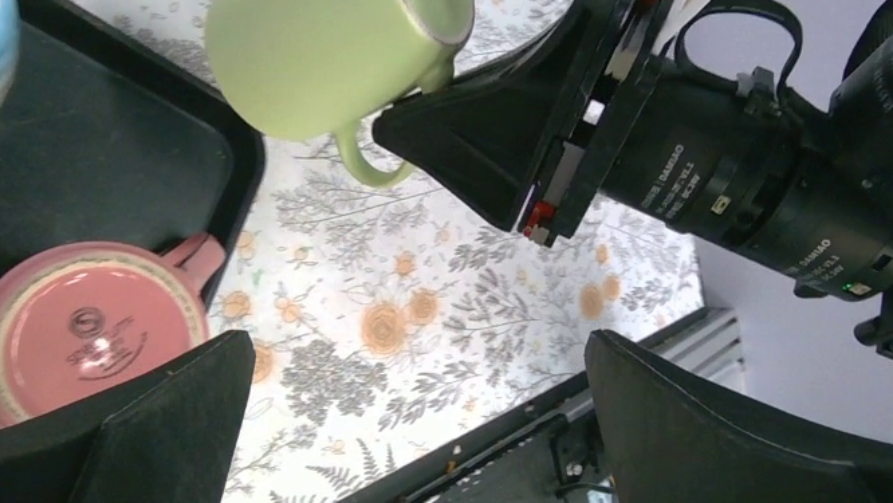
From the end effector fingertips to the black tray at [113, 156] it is 27.5 centimetres.
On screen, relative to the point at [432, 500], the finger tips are higher.
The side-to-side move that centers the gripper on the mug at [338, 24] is 3.4 centimetres left.
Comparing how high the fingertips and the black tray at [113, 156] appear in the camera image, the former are lower.
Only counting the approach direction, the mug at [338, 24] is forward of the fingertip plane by 13.2 centimetres.
